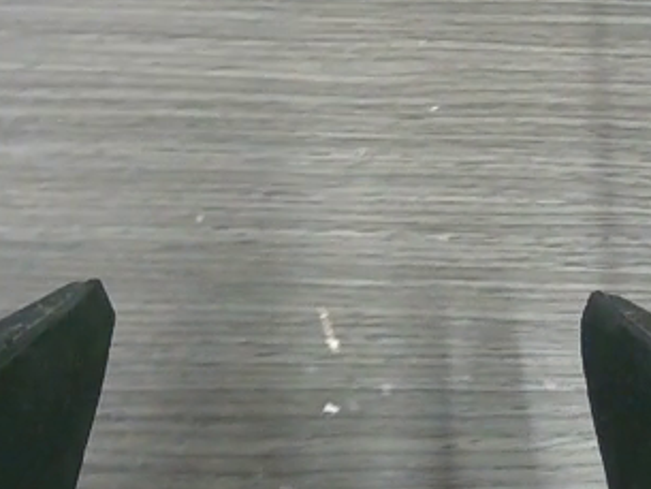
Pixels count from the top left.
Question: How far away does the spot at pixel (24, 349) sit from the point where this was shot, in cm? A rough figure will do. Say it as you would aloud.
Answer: Eleven centimetres

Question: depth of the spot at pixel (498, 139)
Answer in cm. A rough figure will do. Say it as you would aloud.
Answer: Twenty-one centimetres

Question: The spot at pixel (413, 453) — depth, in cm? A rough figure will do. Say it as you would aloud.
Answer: Eighteen centimetres

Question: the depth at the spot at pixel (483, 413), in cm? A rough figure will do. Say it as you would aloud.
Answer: Nineteen centimetres

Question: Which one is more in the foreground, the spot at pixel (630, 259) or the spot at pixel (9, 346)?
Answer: The spot at pixel (9, 346)

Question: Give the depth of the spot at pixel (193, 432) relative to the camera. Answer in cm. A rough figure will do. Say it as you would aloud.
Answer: Eighteen centimetres

